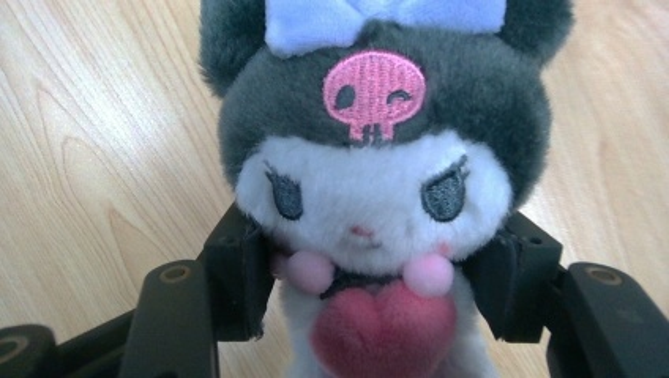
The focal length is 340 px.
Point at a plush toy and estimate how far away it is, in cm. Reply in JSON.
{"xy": [384, 125], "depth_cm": 6.3}
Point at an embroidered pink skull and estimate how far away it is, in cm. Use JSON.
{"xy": [374, 82], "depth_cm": 6.1}
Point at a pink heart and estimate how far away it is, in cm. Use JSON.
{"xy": [382, 334], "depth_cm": 7.0}
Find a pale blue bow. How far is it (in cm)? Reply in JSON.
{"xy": [310, 24], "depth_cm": 6.1}
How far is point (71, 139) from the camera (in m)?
0.174
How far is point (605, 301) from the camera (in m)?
0.058
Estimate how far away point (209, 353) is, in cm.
5.0
